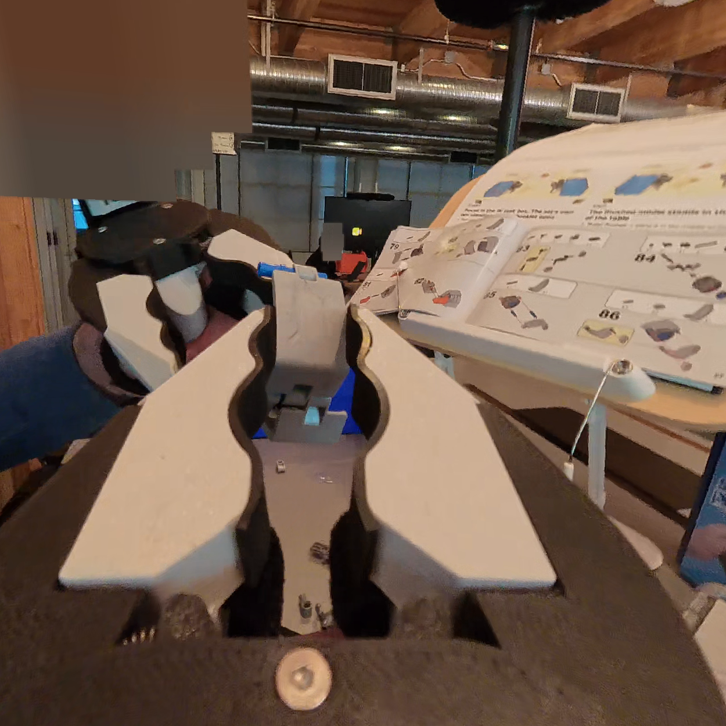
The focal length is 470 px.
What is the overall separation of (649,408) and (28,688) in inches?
13.52

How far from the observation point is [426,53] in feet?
16.363

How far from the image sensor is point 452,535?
0.234 feet

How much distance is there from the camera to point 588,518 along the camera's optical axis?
0.077m

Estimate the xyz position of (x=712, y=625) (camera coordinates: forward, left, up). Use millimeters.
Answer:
(198, -131, -100)

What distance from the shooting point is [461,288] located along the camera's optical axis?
16.94 inches

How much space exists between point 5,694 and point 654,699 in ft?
0.234

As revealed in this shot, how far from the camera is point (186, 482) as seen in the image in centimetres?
7.4

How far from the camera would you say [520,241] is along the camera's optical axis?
1.483ft

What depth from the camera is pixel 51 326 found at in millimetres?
4224

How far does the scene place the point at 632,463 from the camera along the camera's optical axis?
0.588 metres

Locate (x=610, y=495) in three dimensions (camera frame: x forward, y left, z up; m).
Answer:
(0.513, -0.247, -0.135)

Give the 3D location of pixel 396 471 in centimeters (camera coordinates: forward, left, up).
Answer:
(8.1, -0.5, -1.8)

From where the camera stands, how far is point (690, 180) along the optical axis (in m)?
0.399
